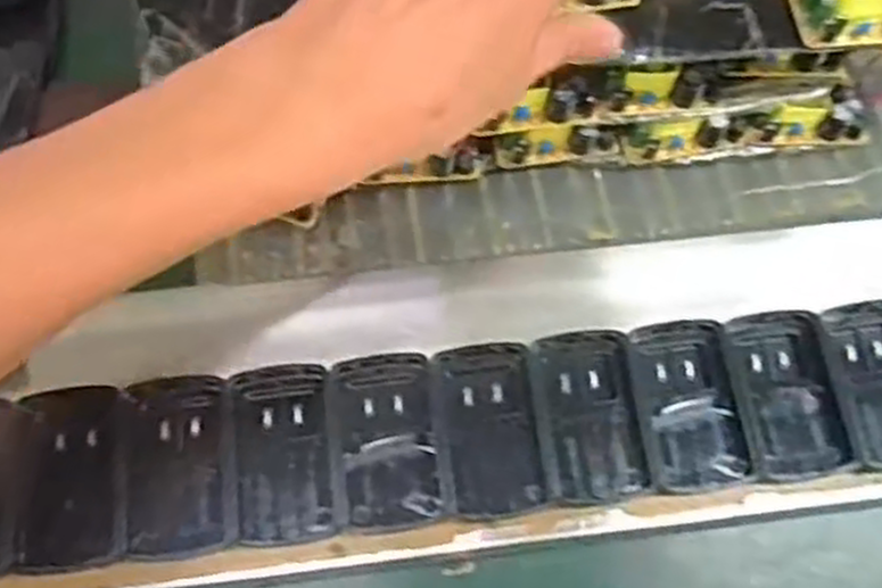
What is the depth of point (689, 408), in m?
0.368
